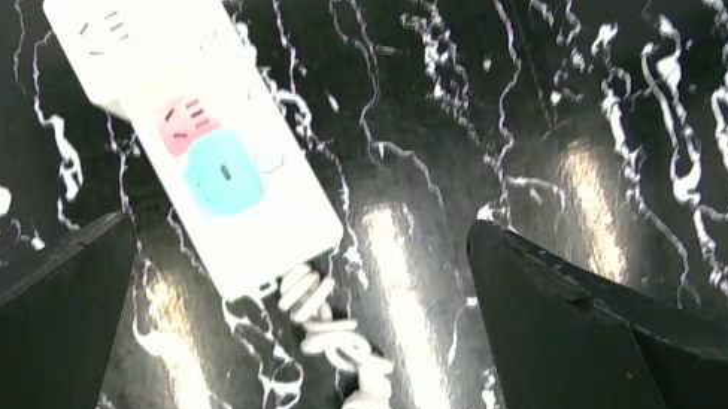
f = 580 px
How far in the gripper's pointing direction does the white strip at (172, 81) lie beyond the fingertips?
Something like 13.9 centimetres.

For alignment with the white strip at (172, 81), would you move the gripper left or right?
Hmm, left.

